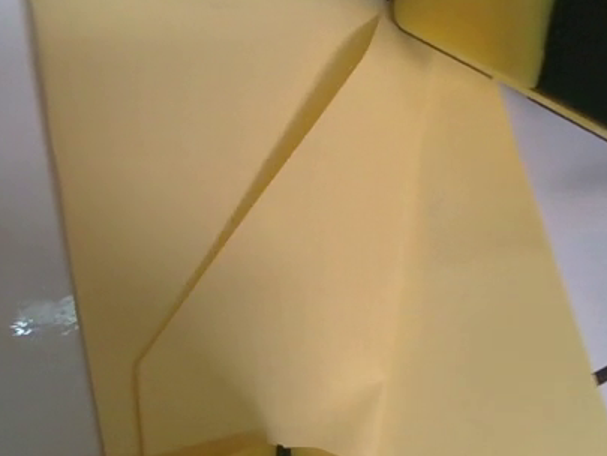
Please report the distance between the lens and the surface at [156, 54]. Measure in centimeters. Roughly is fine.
9 centimeters
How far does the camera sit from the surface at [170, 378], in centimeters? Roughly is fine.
9 centimeters
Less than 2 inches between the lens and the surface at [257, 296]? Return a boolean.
false
